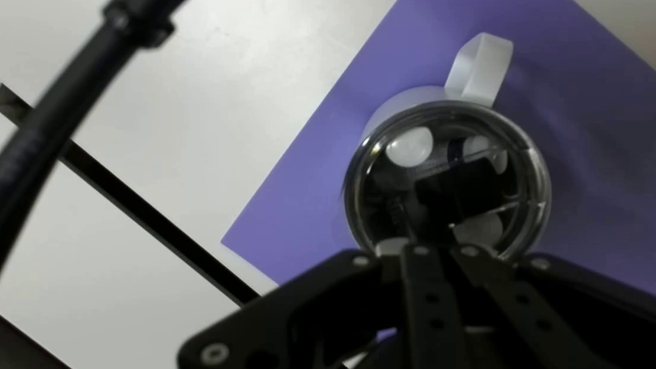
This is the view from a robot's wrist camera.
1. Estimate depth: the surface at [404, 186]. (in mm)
197 millimeters.
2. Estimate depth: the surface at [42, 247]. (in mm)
344 millimeters.
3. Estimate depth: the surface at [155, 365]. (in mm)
362 millimeters.
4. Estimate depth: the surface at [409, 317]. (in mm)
91 millimeters.
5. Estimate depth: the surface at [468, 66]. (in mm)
208 millimeters.
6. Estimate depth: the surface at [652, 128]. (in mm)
252 millimeters.
